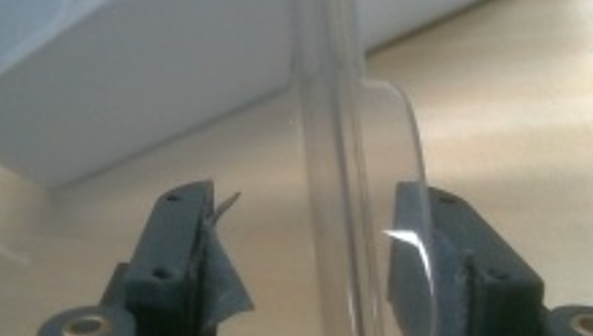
Between the point at (529, 96) and the point at (147, 331), the more distant from the lens is the point at (529, 96).
Ranking the point at (464, 329) and the point at (513, 196) by depth, the farther comes out as the point at (513, 196).
Taking depth into account, the point at (507, 223) and the point at (217, 285) are 0.11 m apart.
The direct distance between the point at (529, 96) and the point at (513, 196) works out to 0.04 m.
